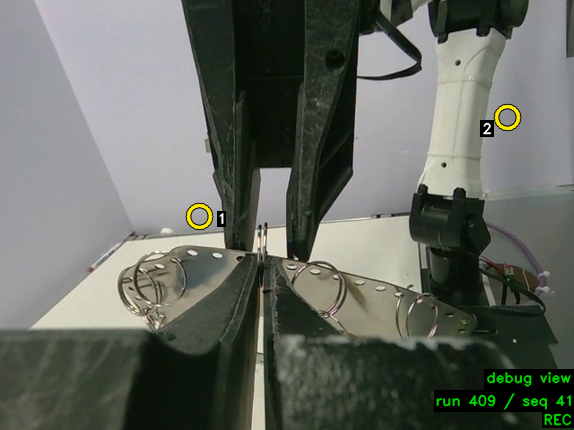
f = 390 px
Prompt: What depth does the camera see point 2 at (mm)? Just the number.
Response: 710

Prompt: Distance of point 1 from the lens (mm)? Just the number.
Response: 985

